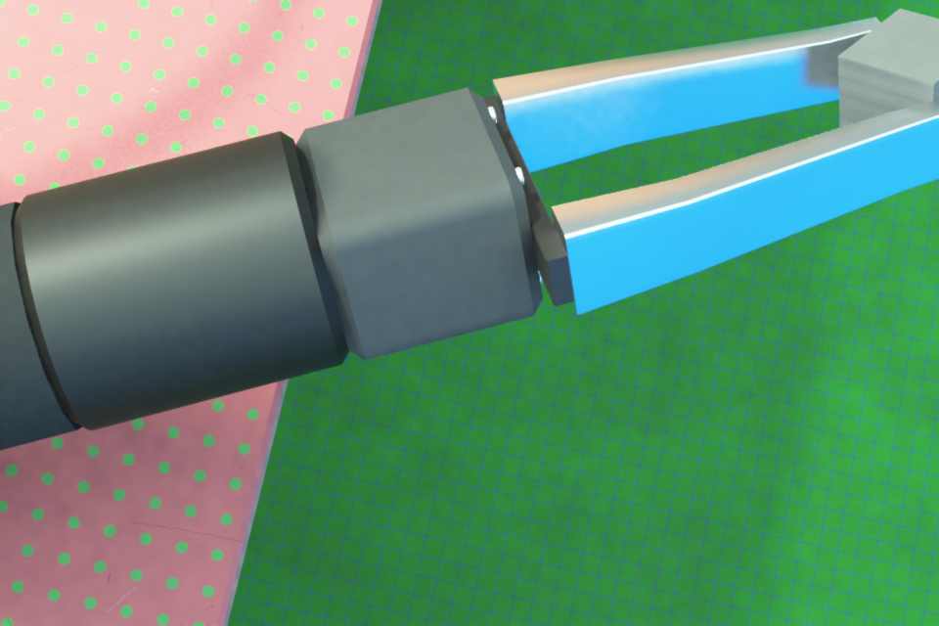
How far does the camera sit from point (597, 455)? approximately 117.1 cm
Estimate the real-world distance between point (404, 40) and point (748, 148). approximately 27.4 cm
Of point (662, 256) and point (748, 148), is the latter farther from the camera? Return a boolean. true
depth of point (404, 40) approximately 121.9 cm
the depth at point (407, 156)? approximately 43.9 cm
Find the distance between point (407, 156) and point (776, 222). approximately 10.1 cm
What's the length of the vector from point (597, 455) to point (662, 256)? approximately 75.5 cm
